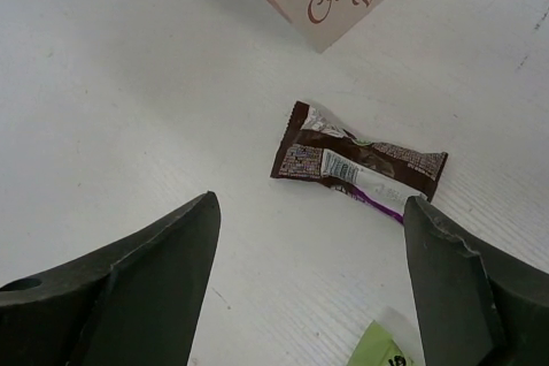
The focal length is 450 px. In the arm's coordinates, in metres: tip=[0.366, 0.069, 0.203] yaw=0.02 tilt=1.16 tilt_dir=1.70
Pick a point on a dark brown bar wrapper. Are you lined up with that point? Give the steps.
Dark brown bar wrapper: at (358, 161)
Spot straight below the gripper: (383, 245)
Gap right in the picture ≈ -0.012 m
Gap up in the picture ≈ 0.055 m
Picture right, in the arm's axes = (cos(yaw), sin(yaw)) = (cos(0.02), sin(0.02)) = (1.000, 0.020)
Picture up, in the arm's axes = (-sin(yaw), cos(yaw)) = (-0.020, 1.000)
Move = gap right * picture right + gap up * picture up = -0.012 * (1.000, 0.020) + 0.055 * (-0.020, 1.000) = (-0.013, 0.055) m
New position = tip + move = (0.366, 0.069) + (-0.013, 0.055) = (0.353, 0.124) m
Length of the move = sqrt((-0.013)^2 + 0.055^2) = 0.057 m
Lined up (within 0.02 m)? 0.057 >= 0.02, so no
